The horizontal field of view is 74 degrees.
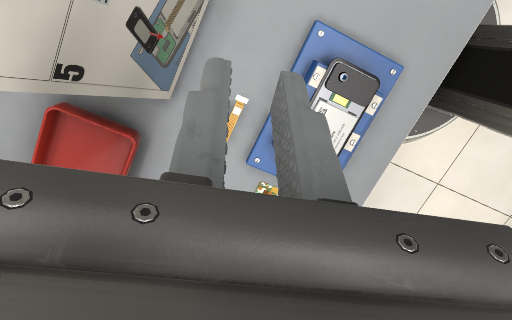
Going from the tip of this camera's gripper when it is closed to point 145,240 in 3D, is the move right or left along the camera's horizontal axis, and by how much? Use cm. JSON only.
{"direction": "left", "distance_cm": 1.6}

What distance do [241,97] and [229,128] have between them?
0.120 feet

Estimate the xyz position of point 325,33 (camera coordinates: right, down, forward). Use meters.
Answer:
(0.070, -0.128, 0.344)

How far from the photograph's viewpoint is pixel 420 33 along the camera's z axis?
0.361 meters

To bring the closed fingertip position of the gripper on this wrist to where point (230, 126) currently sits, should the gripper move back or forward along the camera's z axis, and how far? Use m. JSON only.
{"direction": "forward", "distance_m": 0.227}

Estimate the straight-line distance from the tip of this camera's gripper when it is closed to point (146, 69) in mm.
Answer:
188

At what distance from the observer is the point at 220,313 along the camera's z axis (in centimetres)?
4.9

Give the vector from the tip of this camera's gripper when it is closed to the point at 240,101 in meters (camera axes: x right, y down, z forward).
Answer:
(-0.015, -0.031, 0.221)

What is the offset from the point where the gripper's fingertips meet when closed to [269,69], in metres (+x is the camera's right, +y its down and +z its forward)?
(0.016, -0.063, 0.212)

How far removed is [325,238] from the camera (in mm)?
64

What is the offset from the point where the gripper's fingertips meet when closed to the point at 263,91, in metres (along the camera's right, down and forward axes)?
(0.010, -0.042, 0.220)

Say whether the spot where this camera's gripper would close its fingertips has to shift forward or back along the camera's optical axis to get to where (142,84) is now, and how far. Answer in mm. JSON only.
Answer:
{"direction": "forward", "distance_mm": 161}

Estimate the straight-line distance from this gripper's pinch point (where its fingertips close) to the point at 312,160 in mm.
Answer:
61

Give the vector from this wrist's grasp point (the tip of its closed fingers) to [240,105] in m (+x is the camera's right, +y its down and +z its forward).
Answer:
(-0.015, -0.026, 0.219)

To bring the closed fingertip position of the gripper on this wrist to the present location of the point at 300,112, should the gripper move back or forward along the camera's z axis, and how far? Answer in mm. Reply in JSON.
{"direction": "back", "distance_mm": 30}

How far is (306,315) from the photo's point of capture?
0.051 meters

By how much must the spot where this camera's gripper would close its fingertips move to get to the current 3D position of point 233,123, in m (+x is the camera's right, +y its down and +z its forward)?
(-0.023, -0.008, 0.226)

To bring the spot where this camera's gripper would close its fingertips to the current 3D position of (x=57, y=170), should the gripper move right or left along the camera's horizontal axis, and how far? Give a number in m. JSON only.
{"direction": "left", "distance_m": 0.035}
